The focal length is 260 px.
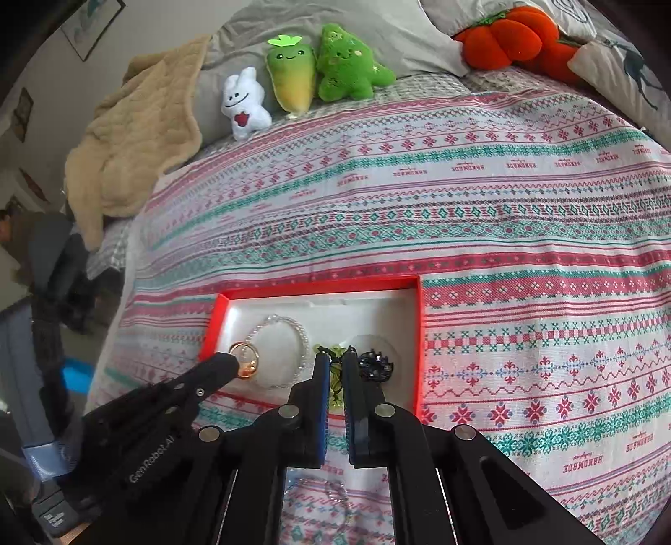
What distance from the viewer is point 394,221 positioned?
244 millimetres

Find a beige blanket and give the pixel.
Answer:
[134, 138]

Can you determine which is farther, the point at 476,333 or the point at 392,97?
the point at 392,97

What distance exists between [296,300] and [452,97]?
386mm

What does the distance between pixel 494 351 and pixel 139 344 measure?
17.25 inches

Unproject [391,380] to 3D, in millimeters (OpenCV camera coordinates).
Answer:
(34, 54, 153)

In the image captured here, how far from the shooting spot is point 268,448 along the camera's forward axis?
0.062 m

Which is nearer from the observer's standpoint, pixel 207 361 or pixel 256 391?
pixel 207 361

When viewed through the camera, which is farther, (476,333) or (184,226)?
(184,226)

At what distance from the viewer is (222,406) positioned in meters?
0.226

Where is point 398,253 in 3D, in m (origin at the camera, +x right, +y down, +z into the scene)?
(0.056, -0.037, 0.226)

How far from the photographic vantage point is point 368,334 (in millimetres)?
178

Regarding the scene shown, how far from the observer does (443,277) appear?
0.682ft

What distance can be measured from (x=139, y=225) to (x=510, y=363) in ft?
2.712

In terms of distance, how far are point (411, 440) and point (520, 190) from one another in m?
0.287

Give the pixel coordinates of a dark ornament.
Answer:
(375, 366)

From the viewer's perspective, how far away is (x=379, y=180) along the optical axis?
285mm

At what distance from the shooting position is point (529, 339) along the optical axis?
15.6 cm

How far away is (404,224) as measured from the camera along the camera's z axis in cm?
23.8
